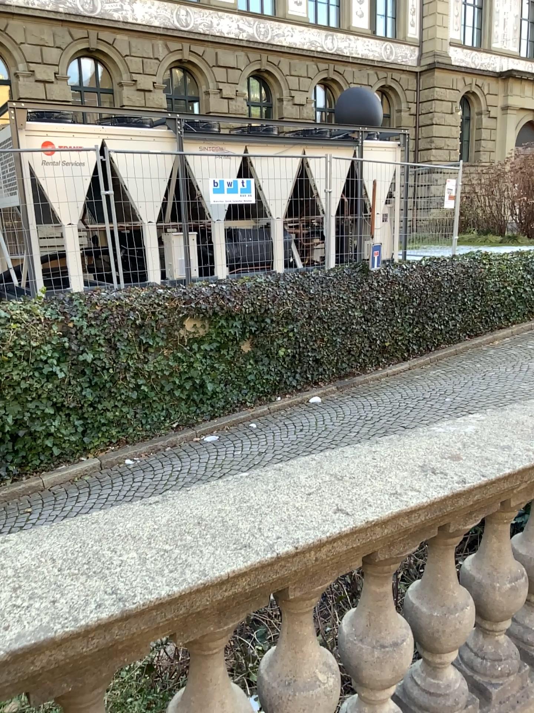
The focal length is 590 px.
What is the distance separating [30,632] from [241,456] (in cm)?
74

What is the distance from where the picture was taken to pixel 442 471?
1.40 metres

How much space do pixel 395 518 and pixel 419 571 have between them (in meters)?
0.48

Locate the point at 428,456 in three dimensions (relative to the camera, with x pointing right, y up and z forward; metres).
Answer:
(0.41, -0.27, 1.48)

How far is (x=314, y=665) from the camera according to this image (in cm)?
137

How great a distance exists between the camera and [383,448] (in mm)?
1543

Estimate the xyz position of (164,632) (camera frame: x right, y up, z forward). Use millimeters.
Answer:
(-187, -521, 1085)

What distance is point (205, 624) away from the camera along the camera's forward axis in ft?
3.73

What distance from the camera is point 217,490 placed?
1.26m

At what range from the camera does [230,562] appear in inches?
40.0

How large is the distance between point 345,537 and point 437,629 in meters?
0.68

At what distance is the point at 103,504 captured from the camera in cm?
120

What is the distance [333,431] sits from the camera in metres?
1.73

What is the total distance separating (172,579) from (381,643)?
808mm

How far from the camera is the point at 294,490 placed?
1.27m

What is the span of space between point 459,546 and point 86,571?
3.99ft

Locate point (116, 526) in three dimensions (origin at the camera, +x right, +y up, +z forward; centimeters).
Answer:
(-28, -33, 109)
